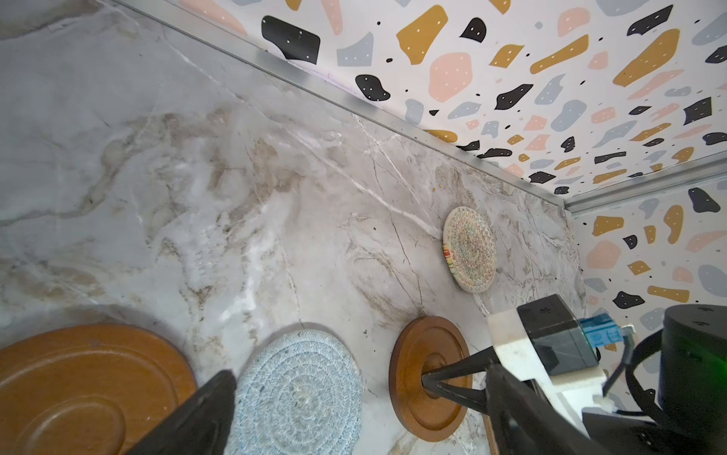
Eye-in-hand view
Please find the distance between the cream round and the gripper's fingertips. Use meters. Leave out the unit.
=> 0.285
